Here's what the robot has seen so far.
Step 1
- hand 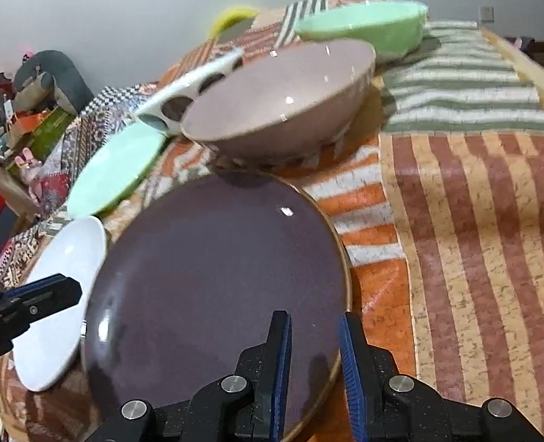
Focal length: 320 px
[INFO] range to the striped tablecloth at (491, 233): 142 mm
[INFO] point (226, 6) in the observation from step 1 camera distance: 1292 mm
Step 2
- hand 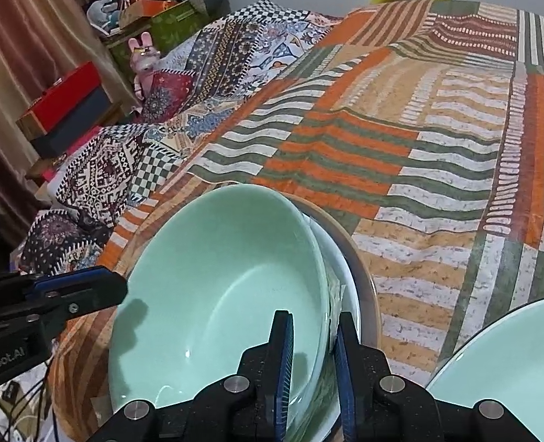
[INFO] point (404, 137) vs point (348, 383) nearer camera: point (348, 383)
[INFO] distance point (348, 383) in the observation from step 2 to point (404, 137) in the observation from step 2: 240 mm
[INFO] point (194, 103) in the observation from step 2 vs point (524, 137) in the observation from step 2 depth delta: 586 mm
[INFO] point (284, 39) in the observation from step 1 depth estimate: 579 mm
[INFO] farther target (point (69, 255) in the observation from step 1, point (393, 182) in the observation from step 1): point (69, 255) in the observation from step 1
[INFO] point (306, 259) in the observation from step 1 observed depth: 168 mm
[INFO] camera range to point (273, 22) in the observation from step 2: 776 mm
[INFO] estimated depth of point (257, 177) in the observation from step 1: 207 mm
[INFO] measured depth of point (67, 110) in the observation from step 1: 1442 mm
